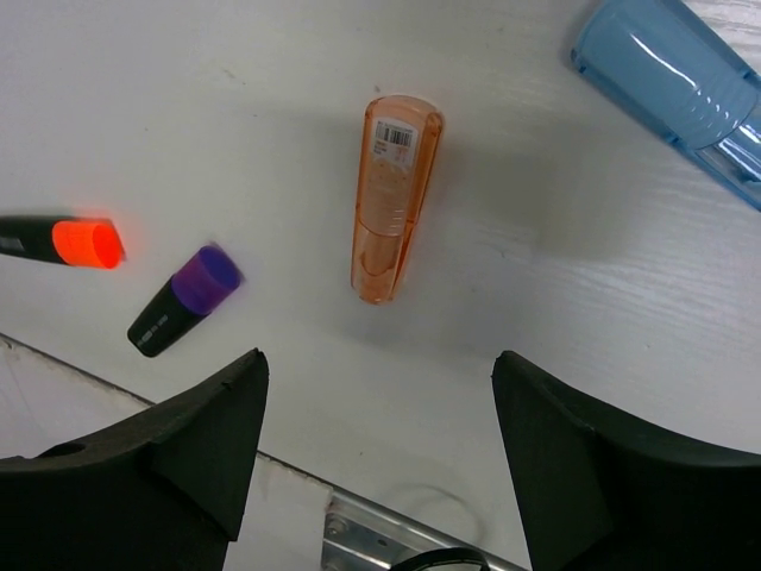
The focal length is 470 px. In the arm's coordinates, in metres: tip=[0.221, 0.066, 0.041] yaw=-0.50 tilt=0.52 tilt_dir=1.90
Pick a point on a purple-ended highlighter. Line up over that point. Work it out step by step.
Purple-ended highlighter: at (184, 301)
Where the gripper would land: (435, 279)
Error right in the picture ≈ -0.127 m
Error up in the picture ≈ -0.031 m
Picture right, in the arm's axes = (cos(yaw), sin(yaw)) = (cos(-0.50), sin(-0.50)) = (0.878, -0.479)
Picture up, in the arm's axes = (-sin(yaw), cos(yaw)) = (0.479, 0.878)
Move = error right · picture right + error up · picture up = -0.127 · (0.878, -0.479) + (-0.031) · (0.479, 0.878) = (-0.126, 0.034) m
Goal = tip + move = (0.221, 0.066) + (-0.126, 0.034) = (0.095, 0.100) m
Length of the move = √((-0.126)² + 0.034²) = 0.131 m
Lined up already (within 0.02 m)? 0.131 ≥ 0.02, so no
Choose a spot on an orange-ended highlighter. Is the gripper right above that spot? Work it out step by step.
Orange-ended highlighter: at (65, 242)
Where the gripper would land: (435, 279)
Error right in the picture ≈ -0.204 m
Error up in the picture ≈ -0.010 m, after correcting for the viewing angle (in raw pixels, the point is above the landing spot)
Picture right, in the arm's axes = (cos(yaw), sin(yaw)) = (cos(-0.50), sin(-0.50)) = (0.878, -0.479)
Picture up, in the arm's axes = (-sin(yaw), cos(yaw)) = (0.479, 0.878)
Move = error right · picture right + error up · picture up = -0.204 · (0.878, -0.479) + (-0.010) · (0.479, 0.878) = (-0.184, 0.089) m
Goal = tip + move = (0.221, 0.066) + (-0.184, 0.089) = (0.037, 0.155) m
Length of the move = √((-0.184)² + 0.089²) = 0.204 m
Lined up (within 0.02 m)? 0.204 ≥ 0.02, so no
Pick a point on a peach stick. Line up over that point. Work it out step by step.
Peach stick: at (395, 196)
Where the gripper would land: (435, 279)
Error right in the picture ≈ -0.013 m
Error up in the picture ≈ 0.037 m
Picture right, in the arm's axes = (cos(yaw), sin(yaw)) = (cos(-0.50), sin(-0.50)) = (0.878, -0.479)
Picture up, in the arm's axes = (-sin(yaw), cos(yaw)) = (0.479, 0.878)
Move = error right · picture right + error up · picture up = -0.013 · (0.878, -0.479) + 0.037 · (0.479, 0.878) = (0.006, 0.039) m
Goal = tip + move = (0.221, 0.066) + (0.006, 0.039) = (0.227, 0.105) m
Length of the move = √(0.006² + 0.039²) = 0.039 m
Lined up already (within 0.02 m)? 0.039 ≥ 0.02, so no
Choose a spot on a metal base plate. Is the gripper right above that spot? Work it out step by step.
Metal base plate: at (392, 537)
Where the gripper would land: (435, 279)
Error right in the picture ≈ -0.015 m
Error up in the picture ≈ -0.180 m
Picture right, in the arm's axes = (cos(yaw), sin(yaw)) = (cos(-0.50), sin(-0.50)) = (0.878, -0.479)
Picture up, in the arm's axes = (-sin(yaw), cos(yaw)) = (0.479, 0.878)
Move = error right · picture right + error up · picture up = -0.015 · (0.878, -0.479) + (-0.180) · (0.479, 0.878) = (-0.099, -0.151) m
Goal = tip + move = (0.221, 0.066) + (-0.099, -0.151) = (0.122, -0.085) m
Length of the move = √((-0.099)² + (-0.151)²) = 0.181 m
Lined up (within 0.02 m)? 0.181 ≥ 0.02, so no
